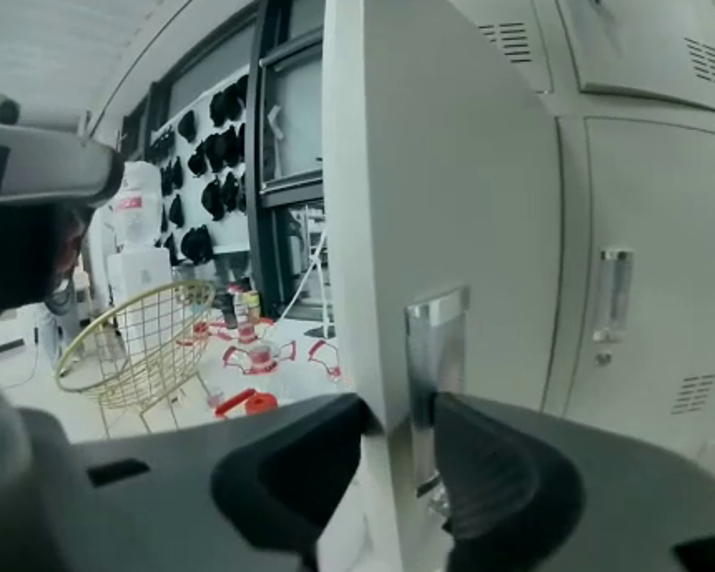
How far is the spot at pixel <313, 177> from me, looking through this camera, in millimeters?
1130 millimeters
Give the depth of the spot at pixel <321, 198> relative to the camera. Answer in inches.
46.7 inches
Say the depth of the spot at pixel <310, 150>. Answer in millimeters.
1213 millimeters
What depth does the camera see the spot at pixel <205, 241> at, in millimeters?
1709 millimeters
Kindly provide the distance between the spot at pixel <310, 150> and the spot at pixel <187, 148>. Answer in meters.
1.282 meters
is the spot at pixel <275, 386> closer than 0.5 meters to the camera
no
